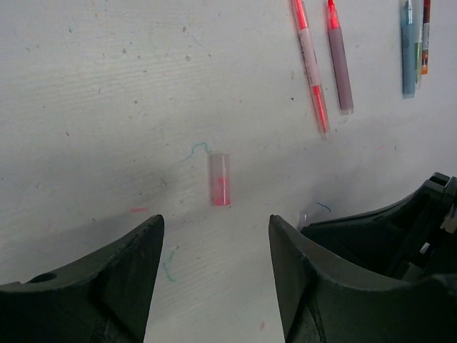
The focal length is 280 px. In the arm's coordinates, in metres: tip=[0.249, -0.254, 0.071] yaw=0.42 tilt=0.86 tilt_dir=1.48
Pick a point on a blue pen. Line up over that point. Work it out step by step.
Blue pen: at (408, 35)
Where the gripper would land: (178, 198)
Error right in the picture ~ 0.271 m
Error up in the picture ~ 0.163 m
Picture right, in the arm's axes = (cos(yaw), sin(yaw)) = (cos(0.42), sin(0.42)) = (0.913, 0.408)
Picture up, in the arm's axes = (-sin(yaw), cos(yaw)) = (-0.408, 0.913)
Move = error right * picture right + error up * picture up = 0.271 * (0.913, 0.408) + 0.163 * (-0.408, 0.913) = (0.181, 0.259) m
Target = tip + move = (0.249, -0.254) + (0.181, 0.259) = (0.430, 0.005) m
Distance to move = sqrt(0.181**2 + 0.259**2) = 0.316 m
Lined up already (within 0.02 m)? 0.316 >= 0.02, so no
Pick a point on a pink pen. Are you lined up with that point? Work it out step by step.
Pink pen: at (308, 53)
Where the gripper would land: (178, 198)
Error right in the picture ~ 0.115 m
Error up in the picture ~ 0.117 m
Picture right, in the arm's axes = (cos(yaw), sin(yaw)) = (cos(0.42), sin(0.42)) = (0.913, 0.408)
Picture up, in the arm's axes = (-sin(yaw), cos(yaw)) = (-0.408, 0.913)
Move = error right * picture right + error up * picture up = 0.115 * (0.913, 0.408) + 0.117 * (-0.408, 0.913) = (0.057, 0.154) m
Target = tip + move = (0.249, -0.254) + (0.057, 0.154) = (0.306, -0.100) m
Distance to move = sqrt(0.057**2 + 0.154**2) = 0.164 m
Lined up (within 0.02 m)? 0.164 >= 0.02, so no
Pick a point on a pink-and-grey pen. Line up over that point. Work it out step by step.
Pink-and-grey pen: at (335, 35)
Where the gripper would land: (178, 198)
Error right in the picture ~ 0.148 m
Error up in the picture ~ 0.138 m
Picture right, in the arm's axes = (cos(yaw), sin(yaw)) = (cos(0.42), sin(0.42)) = (0.913, 0.408)
Picture up, in the arm's axes = (-sin(yaw), cos(yaw)) = (-0.408, 0.913)
Move = error right * picture right + error up * picture up = 0.148 * (0.913, 0.408) + 0.138 * (-0.408, 0.913) = (0.079, 0.186) m
Target = tip + move = (0.249, -0.254) + (0.079, 0.186) = (0.328, -0.068) m
Distance to move = sqrt(0.079**2 + 0.186**2) = 0.202 m
Lined up already (within 0.02 m)? 0.202 >= 0.02, so no
